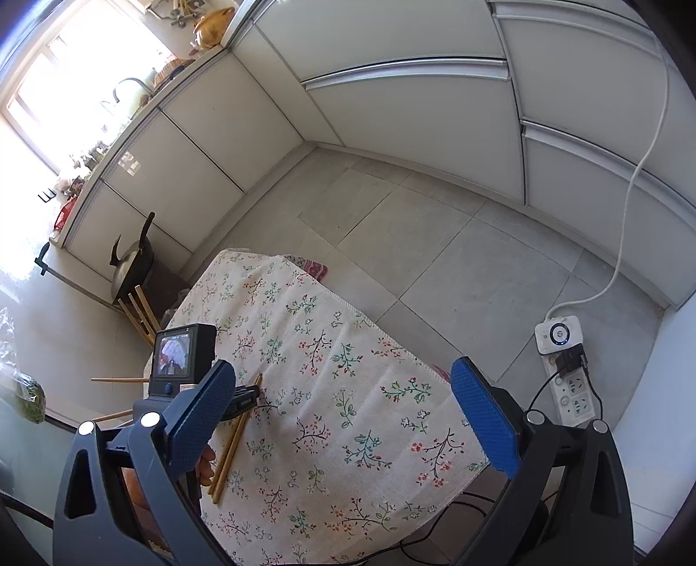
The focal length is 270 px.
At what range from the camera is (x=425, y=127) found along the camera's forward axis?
53.0 centimetres

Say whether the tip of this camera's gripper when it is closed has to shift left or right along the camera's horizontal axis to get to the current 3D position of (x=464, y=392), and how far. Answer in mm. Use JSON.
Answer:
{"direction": "right", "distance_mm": 49}

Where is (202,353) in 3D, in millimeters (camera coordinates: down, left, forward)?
(65, 141, 235)

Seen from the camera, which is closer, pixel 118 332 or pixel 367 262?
pixel 367 262

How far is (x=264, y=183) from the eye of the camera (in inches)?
49.14

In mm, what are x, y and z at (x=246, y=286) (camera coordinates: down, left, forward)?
(-3, 184, 486)

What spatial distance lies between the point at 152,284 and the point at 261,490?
97.8 cm

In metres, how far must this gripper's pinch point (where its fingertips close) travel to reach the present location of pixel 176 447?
0.088

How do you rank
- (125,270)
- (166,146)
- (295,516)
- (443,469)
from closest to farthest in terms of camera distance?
(443,469) → (295,516) → (125,270) → (166,146)

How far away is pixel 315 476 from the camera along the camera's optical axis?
0.831 feet

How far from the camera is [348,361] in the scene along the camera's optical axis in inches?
12.10

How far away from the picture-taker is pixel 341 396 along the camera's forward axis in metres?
0.293

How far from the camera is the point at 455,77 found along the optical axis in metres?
0.333

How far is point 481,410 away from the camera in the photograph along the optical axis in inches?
3.20

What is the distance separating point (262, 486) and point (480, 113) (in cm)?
69.1

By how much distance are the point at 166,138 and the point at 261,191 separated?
22.38 inches

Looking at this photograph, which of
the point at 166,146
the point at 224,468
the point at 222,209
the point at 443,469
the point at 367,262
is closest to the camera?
the point at 443,469

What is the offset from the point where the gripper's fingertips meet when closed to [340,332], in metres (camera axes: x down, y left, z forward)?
(0.020, 0.005, 0.206)

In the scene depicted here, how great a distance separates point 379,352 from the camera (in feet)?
0.985

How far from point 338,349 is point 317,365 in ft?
0.120

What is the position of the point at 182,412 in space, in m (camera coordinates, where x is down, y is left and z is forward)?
(0.041, 0.053, 0.070)

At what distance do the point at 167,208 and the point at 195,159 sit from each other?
261 mm

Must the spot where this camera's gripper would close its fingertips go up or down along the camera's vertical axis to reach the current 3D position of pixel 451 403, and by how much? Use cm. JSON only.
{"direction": "down", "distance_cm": 7.9}

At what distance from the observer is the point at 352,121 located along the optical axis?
747mm

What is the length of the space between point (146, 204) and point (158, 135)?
32.3cm

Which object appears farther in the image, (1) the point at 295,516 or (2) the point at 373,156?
(2) the point at 373,156

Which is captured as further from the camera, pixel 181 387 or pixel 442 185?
pixel 442 185
